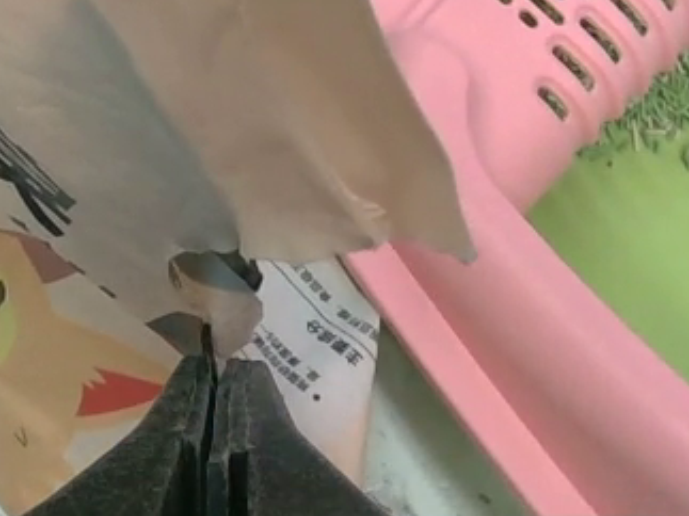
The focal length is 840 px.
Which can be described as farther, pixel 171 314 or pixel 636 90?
pixel 636 90

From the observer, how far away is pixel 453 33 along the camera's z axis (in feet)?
0.769

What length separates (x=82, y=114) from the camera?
11.5 cm

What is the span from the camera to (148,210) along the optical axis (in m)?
0.128

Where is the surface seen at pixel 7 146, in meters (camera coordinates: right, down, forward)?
(-0.051, -0.017, 0.124)

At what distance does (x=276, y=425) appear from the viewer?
0.108 meters

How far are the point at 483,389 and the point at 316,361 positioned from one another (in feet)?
0.146

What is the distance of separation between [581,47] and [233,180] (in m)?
0.157

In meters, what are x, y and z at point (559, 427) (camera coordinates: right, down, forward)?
(0.052, 0.042, 0.212)

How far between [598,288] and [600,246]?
1.6 cm

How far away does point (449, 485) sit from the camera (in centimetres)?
30.1

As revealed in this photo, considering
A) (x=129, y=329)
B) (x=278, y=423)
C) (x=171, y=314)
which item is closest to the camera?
(x=278, y=423)

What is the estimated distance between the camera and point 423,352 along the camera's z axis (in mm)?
228

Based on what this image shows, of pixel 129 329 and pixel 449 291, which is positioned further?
pixel 449 291

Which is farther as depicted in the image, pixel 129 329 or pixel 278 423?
pixel 129 329

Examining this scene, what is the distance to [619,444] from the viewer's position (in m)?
0.197

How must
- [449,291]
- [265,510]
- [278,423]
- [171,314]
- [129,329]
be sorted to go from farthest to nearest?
1. [449,291]
2. [129,329]
3. [171,314]
4. [278,423]
5. [265,510]

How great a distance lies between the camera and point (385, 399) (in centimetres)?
30.6

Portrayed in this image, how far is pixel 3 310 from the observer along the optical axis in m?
0.193

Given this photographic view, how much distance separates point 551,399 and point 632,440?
22mm

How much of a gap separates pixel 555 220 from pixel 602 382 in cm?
13.3

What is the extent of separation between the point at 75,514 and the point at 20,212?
0.078 metres

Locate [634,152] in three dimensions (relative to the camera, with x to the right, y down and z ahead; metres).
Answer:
(0.109, -0.040, 0.329)
